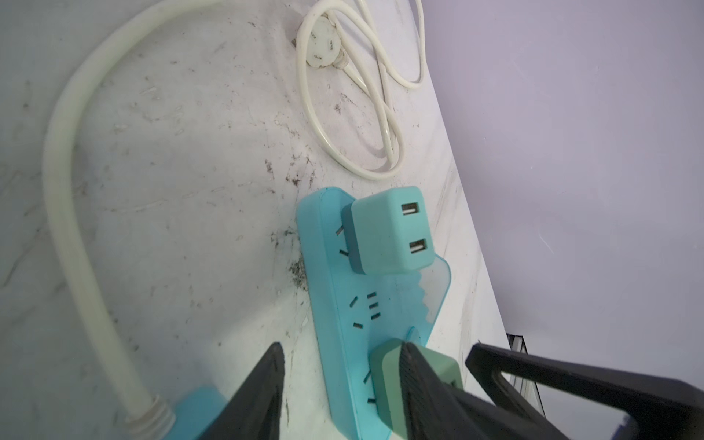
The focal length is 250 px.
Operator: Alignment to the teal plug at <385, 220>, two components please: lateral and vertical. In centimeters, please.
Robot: I'd say 2.1 centimeters to the right and 3.0 centimeters up.
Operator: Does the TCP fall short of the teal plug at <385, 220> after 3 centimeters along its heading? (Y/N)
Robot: Y.
